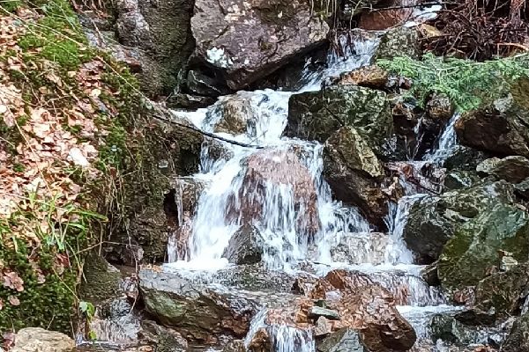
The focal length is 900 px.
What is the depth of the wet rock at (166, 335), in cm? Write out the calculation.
Edges: (140, 327), (189, 348)
Actual size ≈ 29.3 cm
Size in the image = √((189 - 140)² + (348 - 327)²) = 53 px
Depth = focal length · actual size / size in the image = 900 · 29.3 / 53 = 497.5 cm
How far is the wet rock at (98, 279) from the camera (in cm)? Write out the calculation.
Edges: (94, 249), (94, 302)
Actual size ≈ 30.4 cm
Size in the image = 302 - 249 = 53 px
Depth = focal length · actual size / size in the image = 900 · 30.4 / 53 = 516.2 cm
